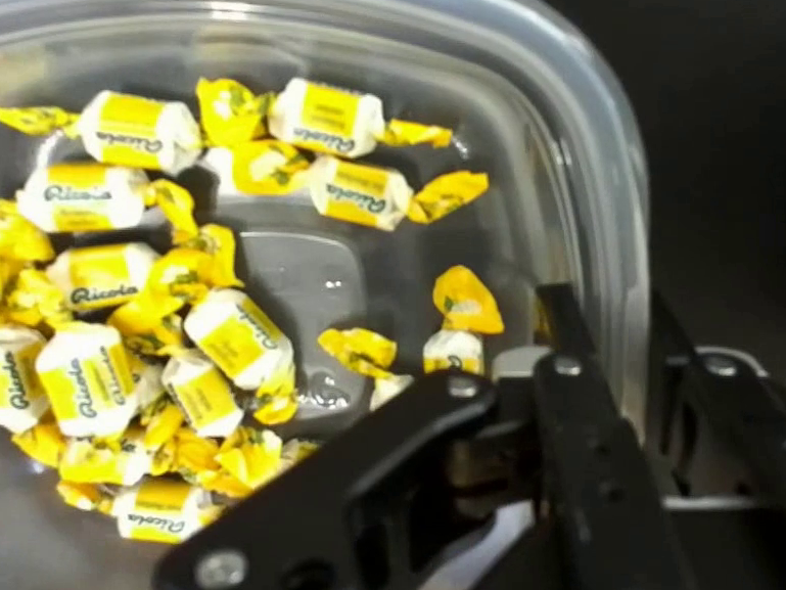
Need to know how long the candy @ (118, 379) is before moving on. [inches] Around 1.1in, longest side.
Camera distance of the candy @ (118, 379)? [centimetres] 17.7cm.
